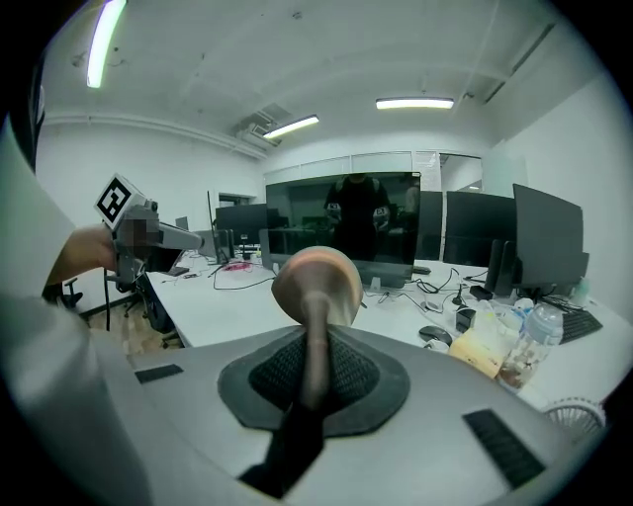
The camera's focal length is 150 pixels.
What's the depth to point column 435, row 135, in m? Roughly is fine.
1.9 metres
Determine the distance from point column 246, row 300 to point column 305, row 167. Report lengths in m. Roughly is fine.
3.3 metres
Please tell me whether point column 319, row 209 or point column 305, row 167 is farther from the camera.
point column 305, row 167
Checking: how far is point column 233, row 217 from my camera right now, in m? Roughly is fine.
1.3 metres
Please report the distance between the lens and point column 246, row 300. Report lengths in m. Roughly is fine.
0.5 metres
